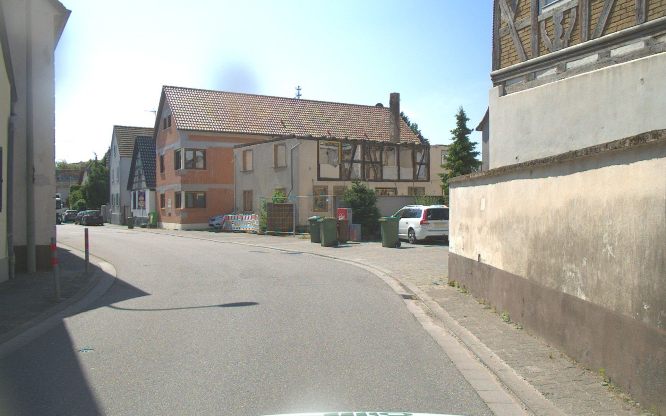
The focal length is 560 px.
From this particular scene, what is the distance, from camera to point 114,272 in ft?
43.5

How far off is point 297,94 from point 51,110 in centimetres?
3893

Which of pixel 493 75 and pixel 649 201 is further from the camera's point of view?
pixel 493 75

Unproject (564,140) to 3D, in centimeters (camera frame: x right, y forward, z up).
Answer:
(381, 945, 103)

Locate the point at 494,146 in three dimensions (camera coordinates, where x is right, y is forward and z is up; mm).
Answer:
(3115, 11159, 1114)

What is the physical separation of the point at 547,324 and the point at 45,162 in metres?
11.9

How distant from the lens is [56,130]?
1347 centimetres

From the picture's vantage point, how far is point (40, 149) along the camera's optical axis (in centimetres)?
1304

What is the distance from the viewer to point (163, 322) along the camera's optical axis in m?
7.39

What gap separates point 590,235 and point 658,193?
3.75 ft

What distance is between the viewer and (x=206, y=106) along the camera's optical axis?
43.7 metres

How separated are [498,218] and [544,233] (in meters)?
1.68

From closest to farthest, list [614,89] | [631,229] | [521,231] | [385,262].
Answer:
[631,229]
[521,231]
[614,89]
[385,262]

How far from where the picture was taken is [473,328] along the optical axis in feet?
23.3

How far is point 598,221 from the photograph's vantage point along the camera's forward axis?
16.6 feet

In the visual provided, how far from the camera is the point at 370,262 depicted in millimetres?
15506

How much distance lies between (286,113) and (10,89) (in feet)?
116

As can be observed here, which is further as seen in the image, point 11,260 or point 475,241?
point 11,260

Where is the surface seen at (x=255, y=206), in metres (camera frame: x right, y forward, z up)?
(-5.35, 35.93, -0.13)

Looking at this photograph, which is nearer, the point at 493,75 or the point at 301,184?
the point at 493,75

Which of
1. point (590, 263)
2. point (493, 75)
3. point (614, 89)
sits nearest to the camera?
point (590, 263)

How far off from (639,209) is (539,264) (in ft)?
7.12

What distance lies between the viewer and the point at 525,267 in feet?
22.8
